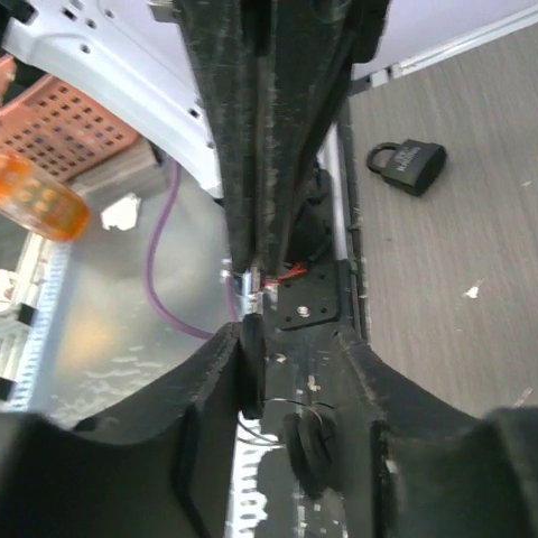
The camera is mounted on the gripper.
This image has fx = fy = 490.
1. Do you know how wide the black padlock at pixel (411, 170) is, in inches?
About 2.1 inches.
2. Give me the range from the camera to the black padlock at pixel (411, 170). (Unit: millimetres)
About 496 millimetres.
